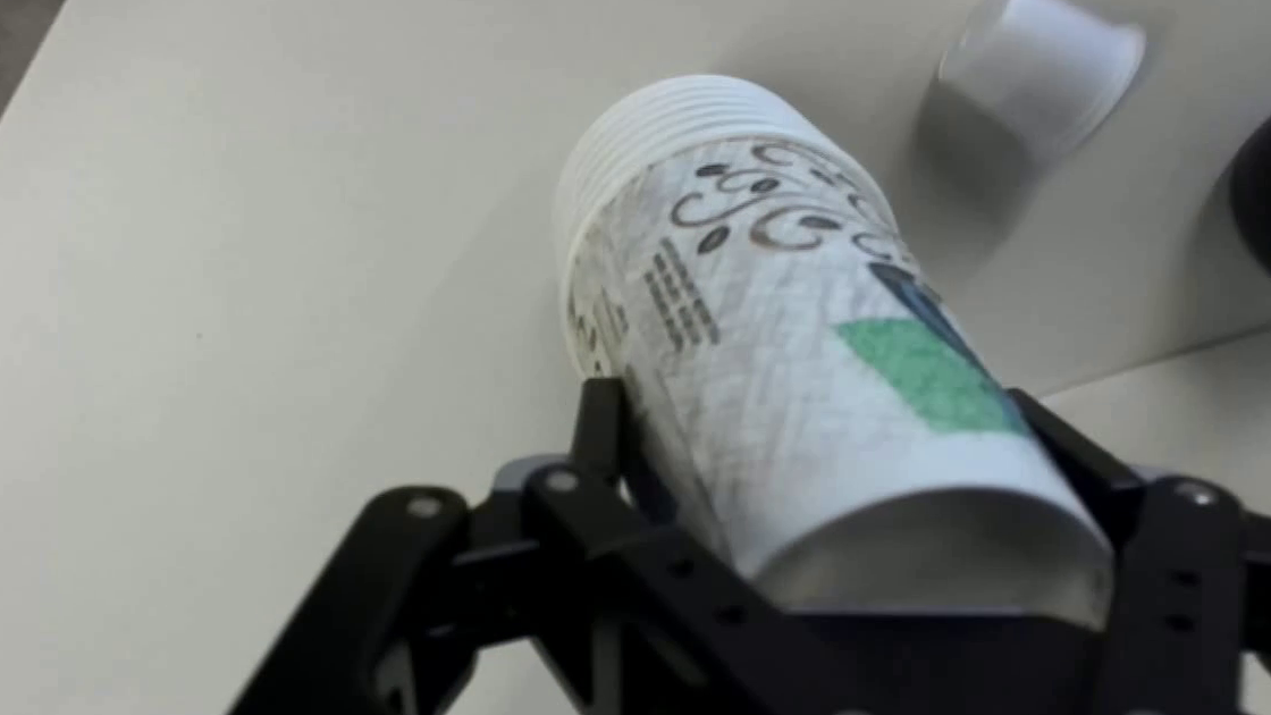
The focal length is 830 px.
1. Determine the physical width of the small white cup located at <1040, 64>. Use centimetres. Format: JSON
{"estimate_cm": 5.5}
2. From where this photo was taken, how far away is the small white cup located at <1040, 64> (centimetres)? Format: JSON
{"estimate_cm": 26.7}
